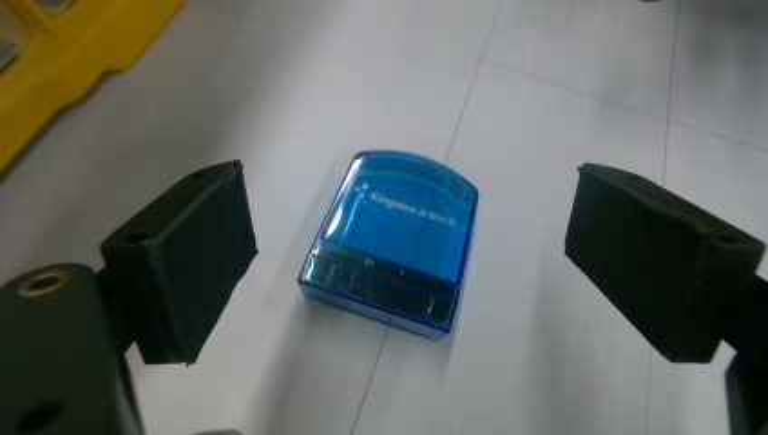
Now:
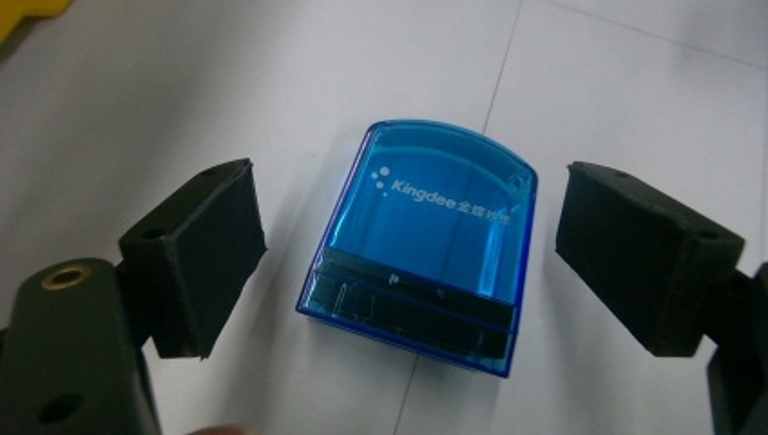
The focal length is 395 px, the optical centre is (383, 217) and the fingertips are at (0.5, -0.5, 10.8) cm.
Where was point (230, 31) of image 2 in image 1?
[251, 83]
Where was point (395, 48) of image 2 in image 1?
[377, 97]
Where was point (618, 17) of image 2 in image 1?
[553, 77]
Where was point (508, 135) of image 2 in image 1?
[463, 164]
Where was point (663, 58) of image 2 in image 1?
[587, 109]
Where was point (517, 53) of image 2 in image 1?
[473, 103]
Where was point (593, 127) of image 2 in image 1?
[531, 159]
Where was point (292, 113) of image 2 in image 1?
[296, 145]
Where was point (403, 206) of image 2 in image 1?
[379, 212]
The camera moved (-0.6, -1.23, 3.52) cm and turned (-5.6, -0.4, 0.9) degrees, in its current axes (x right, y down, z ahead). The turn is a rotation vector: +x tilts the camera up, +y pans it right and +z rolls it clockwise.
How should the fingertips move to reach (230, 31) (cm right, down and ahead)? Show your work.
Same point in image 1: (251, 83)
Lens distortion: small
Corrected for the turn = (251, 83) rotated by (5.6, 0.4, -0.9) degrees = (247, 41)
Disparity in x = 247 - 230 = 17 px
Pixels from centre = 247 - 383 = -136 px
Depth = (focal length × move right - pixels from centre × move ahead) / disparity = (395 × (-0.6) - (-136) × 3.52) / 17 = (-237 - (-478.72)) / 17 = 241.72 / 17 = 14.2 cm
Right of the camera ≈ -5.6 cm
Down from the camera ≈ -6.8 cm
Offset = (right, down, depth) - fingertips = (-5.6, -6.8, 14.2) - (0.5, -0.5, 10.8) = (-6.1, -6.3, 3.4) cm
Is that point where the fingertips would close? no
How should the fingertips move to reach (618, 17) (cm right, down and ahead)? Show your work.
Same point in image 1: (553, 77)
Lens distortion: small
Corrected for the turn = (553, 77) rotated by (5.6, 0.4, -0.9) degrees = (561, 28)
Disparity in x = 561 - 618 = -57 px
Pixels from centre = 561 - 383 = 178 px
Depth = (focal length × move right - pixels from centre × move ahead) / disparity = (395 × (-0.6) - 178 × 3.52) / (-57) = (-237 - 626.56) / (-57) = -863.56 / (-57) = 15.2 cm
Right of the camera ≈ 9.2 cm
Down from the camera ≈ -7.8 cm
Offset = (right, down, depth) - fingertips = (9.2, -7.8, 15.2) - (0.5, -0.5, 10.8) = (8.7, -7.3, 4.4) cm
Is that point where the fingertips would close? no
